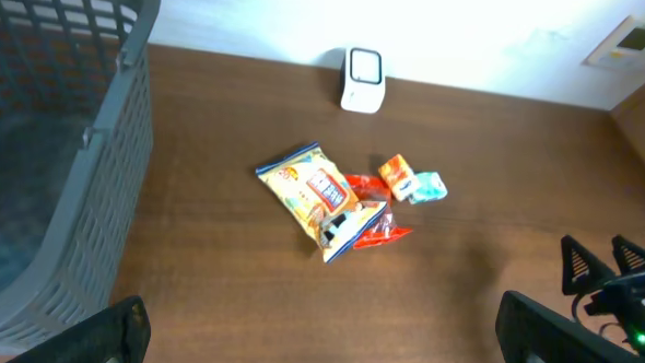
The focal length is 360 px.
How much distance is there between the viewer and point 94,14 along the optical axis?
1.483ft

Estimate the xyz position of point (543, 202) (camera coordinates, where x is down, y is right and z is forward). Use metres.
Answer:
(0.047, 0.491, 0.776)

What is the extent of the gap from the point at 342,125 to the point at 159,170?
1.228ft

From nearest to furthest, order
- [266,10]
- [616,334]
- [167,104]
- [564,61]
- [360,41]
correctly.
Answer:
[616,334] → [167,104] → [266,10] → [360,41] → [564,61]

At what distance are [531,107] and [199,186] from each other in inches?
35.23

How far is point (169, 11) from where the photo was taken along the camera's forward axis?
0.727 metres

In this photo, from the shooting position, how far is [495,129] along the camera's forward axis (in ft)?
2.893

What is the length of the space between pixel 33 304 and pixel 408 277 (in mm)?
503

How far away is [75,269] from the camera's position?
0.311 meters

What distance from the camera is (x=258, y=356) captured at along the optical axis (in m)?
0.480

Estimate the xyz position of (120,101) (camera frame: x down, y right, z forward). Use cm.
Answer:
(-7.5, -18.7, 33.0)

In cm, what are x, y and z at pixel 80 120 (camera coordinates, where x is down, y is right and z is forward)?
(-9.9, -39.6, 58.1)

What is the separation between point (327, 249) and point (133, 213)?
28.9cm

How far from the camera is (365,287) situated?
1.875 ft

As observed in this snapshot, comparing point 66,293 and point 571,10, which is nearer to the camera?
point 66,293

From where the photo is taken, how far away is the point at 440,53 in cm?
85.8

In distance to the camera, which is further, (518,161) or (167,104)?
(518,161)

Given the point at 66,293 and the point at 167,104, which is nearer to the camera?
the point at 66,293

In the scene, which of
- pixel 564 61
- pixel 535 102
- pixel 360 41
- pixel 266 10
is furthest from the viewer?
pixel 535 102

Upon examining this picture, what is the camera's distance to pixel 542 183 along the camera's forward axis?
81.0 centimetres

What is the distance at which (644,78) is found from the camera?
38.04 inches

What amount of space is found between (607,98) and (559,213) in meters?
0.514

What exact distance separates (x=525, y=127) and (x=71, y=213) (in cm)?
98.4
